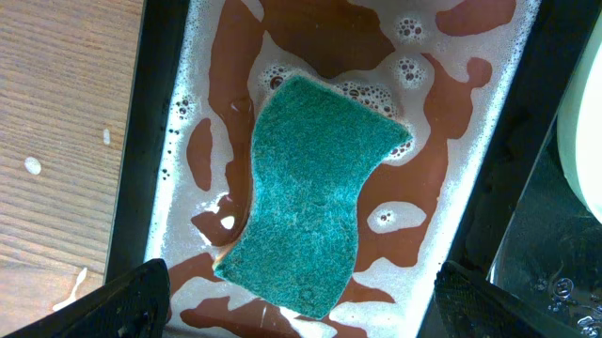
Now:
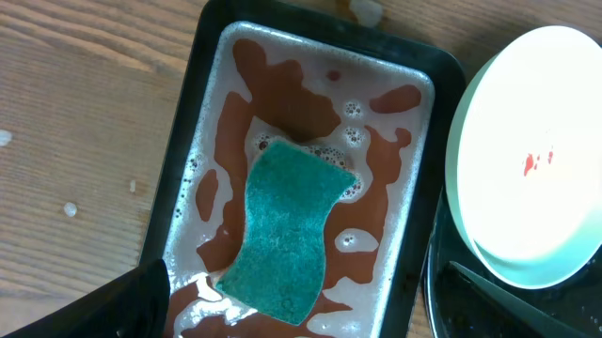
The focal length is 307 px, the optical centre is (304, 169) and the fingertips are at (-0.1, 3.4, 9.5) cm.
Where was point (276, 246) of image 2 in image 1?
[293, 224]
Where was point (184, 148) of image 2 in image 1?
[166, 87]
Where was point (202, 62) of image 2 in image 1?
out of view
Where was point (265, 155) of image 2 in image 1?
[279, 97]
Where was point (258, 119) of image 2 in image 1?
[270, 44]
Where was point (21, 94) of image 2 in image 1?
out of view
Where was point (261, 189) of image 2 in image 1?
[272, 146]
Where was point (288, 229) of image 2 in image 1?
[309, 202]
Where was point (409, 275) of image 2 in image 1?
[469, 263]
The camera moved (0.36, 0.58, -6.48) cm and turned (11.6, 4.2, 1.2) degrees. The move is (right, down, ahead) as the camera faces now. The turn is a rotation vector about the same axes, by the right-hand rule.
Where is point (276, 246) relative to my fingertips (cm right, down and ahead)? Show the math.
Same point in image 1: (293, 224)
Lens distortion: small
Corrected for the turn = (293, 224) rotated by (-11.6, -4.2, -1.2) degrees = (271, 293)
Parallax in y = 293 - 246 = 47 px
Pixels from centre = 293 - 169 = 124 px
Depth = (focal length · move down - pixels from centre · move ahead) / parallax = (307 · 0.58 - 124 · (-6.48)) / 47 = (178.06 - (-803.52)) / 47 = 981.58 / 47 = 20.9 cm
Right of the camera = (x - centre x) · depth / focal length = (276 - 304) · 20.9 / 307 = -1.9 cm
Down from the camera = (y - centre y) · depth / focal length = (246 - 169) · 20.9 / 307 = 5.2 cm
From the fingertips = (right, down, depth) - fingertips = (-1.9, 5.2, 20.9) - (-0.1, 3.4, 9.5) = (-1.8, 1.8, 11.4) cm
If I closed now, would that point be between the fingertips? no
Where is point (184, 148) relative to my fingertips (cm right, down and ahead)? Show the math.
Same point in image 1: (166, 87)
Lens distortion: small
Corrected for the turn = (166, 87) rotated by (-11.6, -4.2, -1.2) degrees = (142, 152)
Parallax in x = 142 - 184 = -42 px
Pixels from centre = 142 - 304 = -162 px
Depth = (focal length · move right - pixels from centre · move ahead) / parallax = (307 · 0.36 - (-162) · (-6.48)) / (-42) = (110.52 - 1049.76) / (-42) = -939.24 / (-42) = 22.4 cm
Right of the camera = (x - centre x) · depth / focal length = (184 - 304) · 22.4 / 307 = -8.8 cm
Down from the camera = (y - centre y) · depth / focal length = (148 - 169) · 22.4 / 307 = -1.5 cm
From the fingertips = (right, down, depth) - fingertips = (-8.8, -1.5, 22.4) - (-0.1, 3.4, 9.5) = (-8.7, -4.9, 12.9) cm
If I closed now, would that point be between the fingertips? no
